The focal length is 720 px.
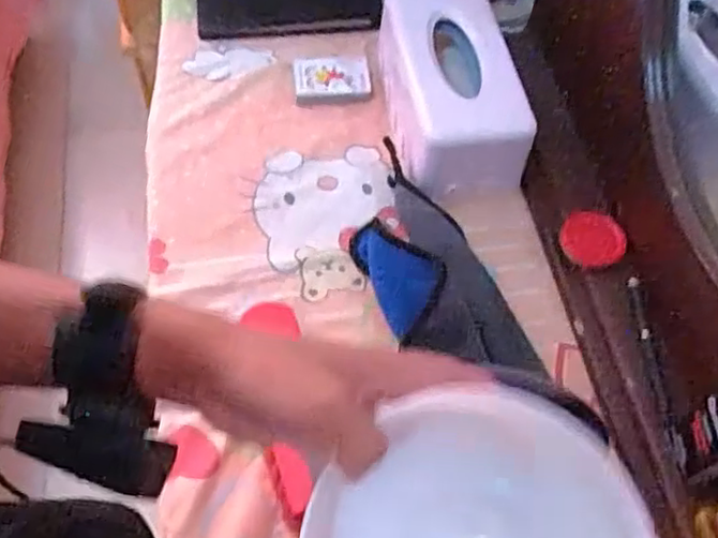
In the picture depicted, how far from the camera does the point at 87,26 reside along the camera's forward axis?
200.8 centimetres

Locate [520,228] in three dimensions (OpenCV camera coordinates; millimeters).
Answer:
(168, -42, 750)

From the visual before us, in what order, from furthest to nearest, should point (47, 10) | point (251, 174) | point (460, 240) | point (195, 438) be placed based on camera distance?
point (47, 10), point (251, 174), point (460, 240), point (195, 438)

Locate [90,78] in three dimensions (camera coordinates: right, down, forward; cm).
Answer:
(-79.4, -56.3, 211.5)

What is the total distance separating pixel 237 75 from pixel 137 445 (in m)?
0.609

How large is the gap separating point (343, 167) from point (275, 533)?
0.386 metres

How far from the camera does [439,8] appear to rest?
77.3 cm

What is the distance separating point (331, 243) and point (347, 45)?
0.938 ft

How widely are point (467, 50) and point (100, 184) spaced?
1.762m

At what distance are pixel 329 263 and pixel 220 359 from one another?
1.377ft

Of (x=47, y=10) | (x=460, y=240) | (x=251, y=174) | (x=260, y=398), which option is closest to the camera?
(x=260, y=398)

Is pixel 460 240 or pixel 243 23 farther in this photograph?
pixel 243 23

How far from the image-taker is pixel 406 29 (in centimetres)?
79.9

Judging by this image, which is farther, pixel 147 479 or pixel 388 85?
pixel 388 85

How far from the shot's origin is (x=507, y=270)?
749 mm

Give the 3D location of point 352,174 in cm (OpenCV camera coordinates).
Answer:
(-0.8, -10.4, 78.5)

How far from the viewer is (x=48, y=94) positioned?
2.135 m

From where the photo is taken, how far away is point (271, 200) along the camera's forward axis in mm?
775

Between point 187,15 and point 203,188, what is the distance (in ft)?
0.965

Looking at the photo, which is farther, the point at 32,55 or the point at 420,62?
the point at 32,55

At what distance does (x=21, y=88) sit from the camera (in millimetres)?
2113

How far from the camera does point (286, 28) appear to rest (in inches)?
35.59

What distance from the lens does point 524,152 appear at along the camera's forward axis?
2.350 feet
